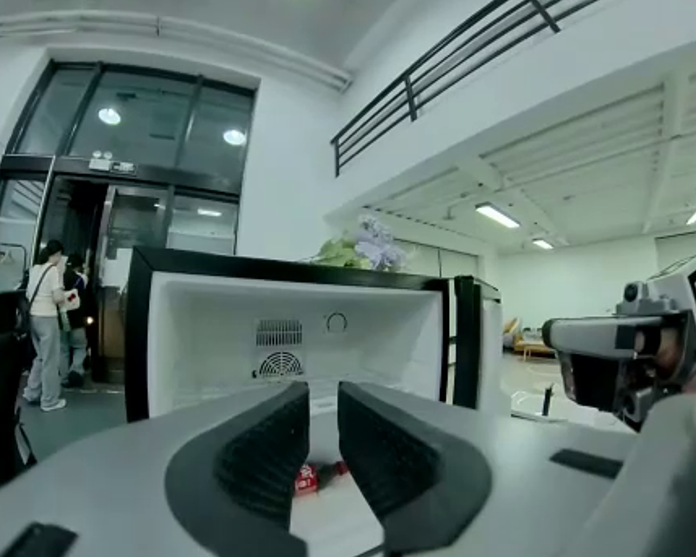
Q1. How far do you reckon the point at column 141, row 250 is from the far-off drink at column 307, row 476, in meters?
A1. 0.493 m

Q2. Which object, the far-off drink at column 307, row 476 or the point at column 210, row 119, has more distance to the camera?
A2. the point at column 210, row 119

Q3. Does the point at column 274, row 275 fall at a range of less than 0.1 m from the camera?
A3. no

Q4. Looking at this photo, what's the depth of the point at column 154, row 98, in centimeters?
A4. 226.6 cm

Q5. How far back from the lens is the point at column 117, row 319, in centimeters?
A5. 214.2 cm

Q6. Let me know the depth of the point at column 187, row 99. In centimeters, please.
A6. 253.4 cm

